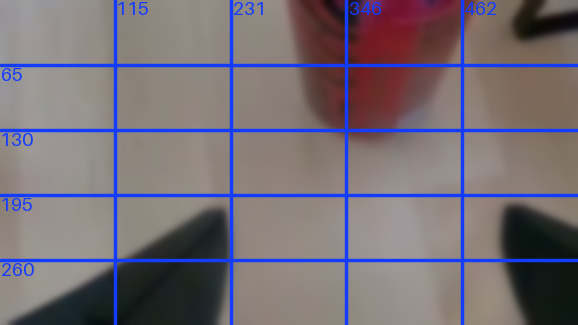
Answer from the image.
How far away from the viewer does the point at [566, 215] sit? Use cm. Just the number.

21.8

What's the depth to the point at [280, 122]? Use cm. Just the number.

24.2

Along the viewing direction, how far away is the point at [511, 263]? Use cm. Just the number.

10.0

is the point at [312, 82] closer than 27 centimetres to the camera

Yep.

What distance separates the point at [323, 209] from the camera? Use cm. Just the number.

22.8

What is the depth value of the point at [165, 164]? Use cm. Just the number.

24.1

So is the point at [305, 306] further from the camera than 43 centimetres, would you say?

Nope.

